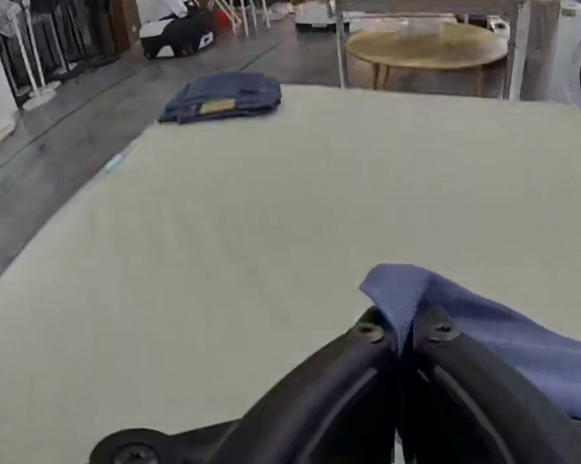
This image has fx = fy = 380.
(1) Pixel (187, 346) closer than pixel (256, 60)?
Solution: Yes
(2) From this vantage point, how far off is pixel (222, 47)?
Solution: Pixel (222, 47) sits about 331.3 cm away.
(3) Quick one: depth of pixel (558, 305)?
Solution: It's about 36.0 cm away.
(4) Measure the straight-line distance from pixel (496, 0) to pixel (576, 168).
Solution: Just about 86.5 cm.
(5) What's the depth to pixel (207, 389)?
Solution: About 38.6 cm from the camera.
